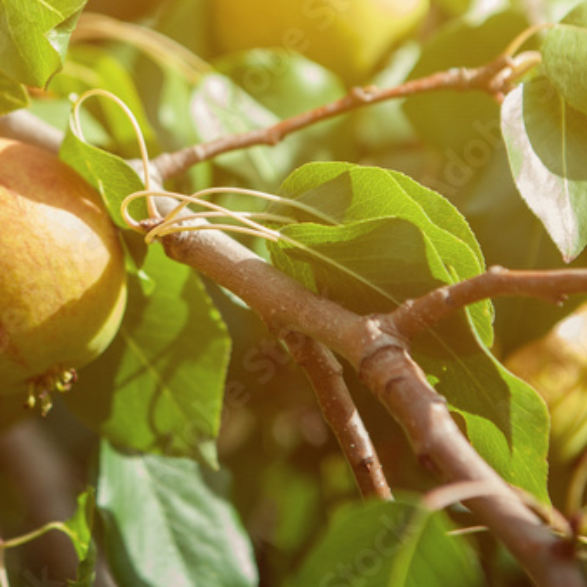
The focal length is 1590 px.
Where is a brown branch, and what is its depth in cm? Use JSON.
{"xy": [334, 110], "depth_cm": 39.7}
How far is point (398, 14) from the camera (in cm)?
49.6
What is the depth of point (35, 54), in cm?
35.5
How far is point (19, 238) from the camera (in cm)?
35.3
